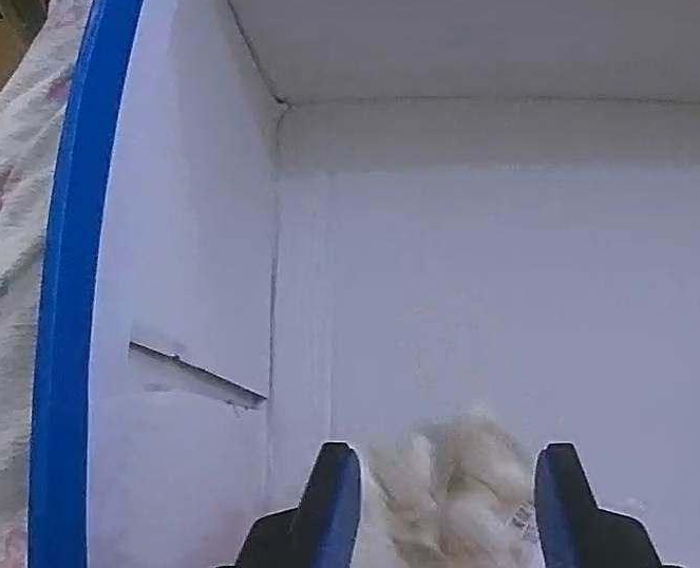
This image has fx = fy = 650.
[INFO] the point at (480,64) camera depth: 205 mm
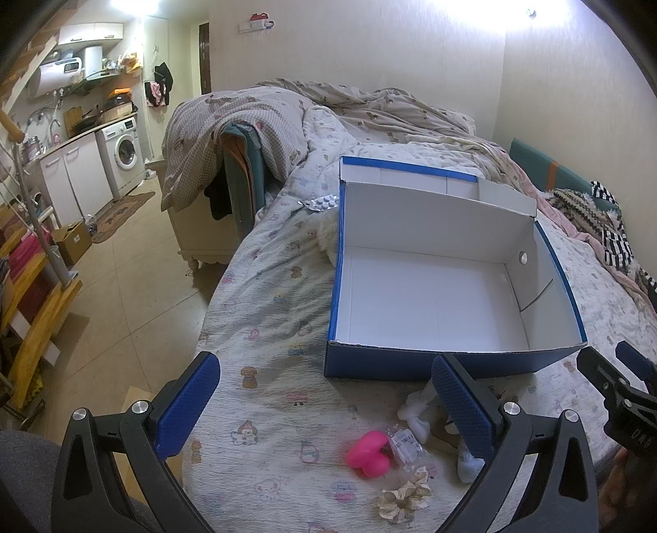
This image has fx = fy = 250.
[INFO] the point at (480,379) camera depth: 279 mm
